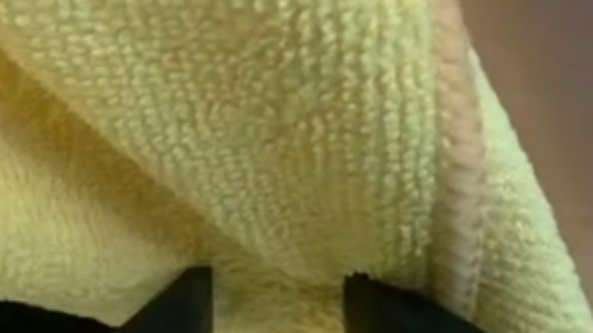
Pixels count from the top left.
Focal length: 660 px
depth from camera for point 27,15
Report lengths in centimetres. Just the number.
8.0
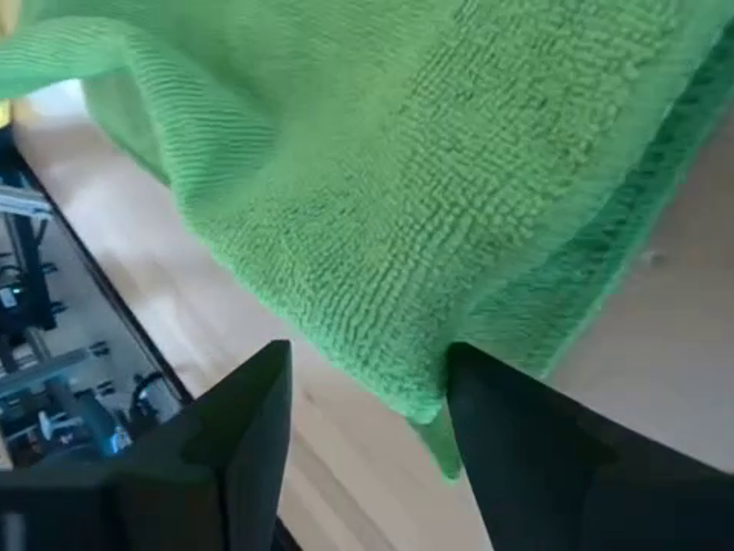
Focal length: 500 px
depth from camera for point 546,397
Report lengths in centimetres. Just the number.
7.7
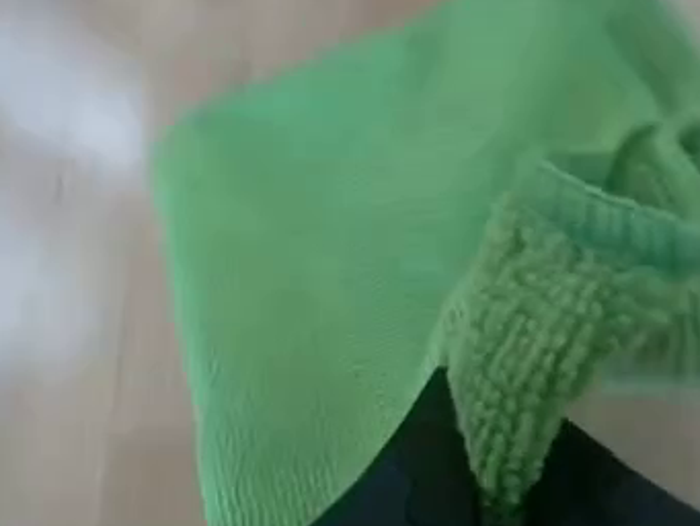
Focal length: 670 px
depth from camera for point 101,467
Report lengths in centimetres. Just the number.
20.8
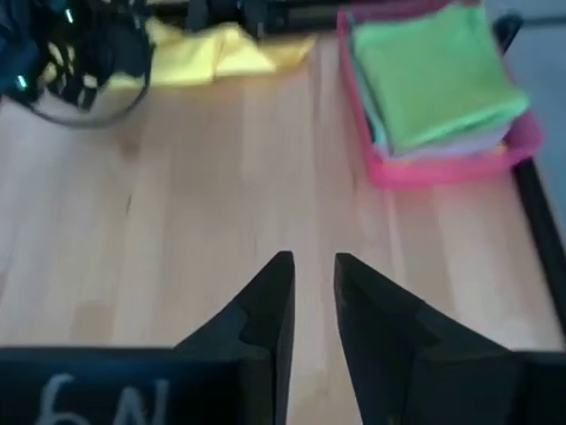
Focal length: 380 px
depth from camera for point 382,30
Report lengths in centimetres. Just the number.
50.3
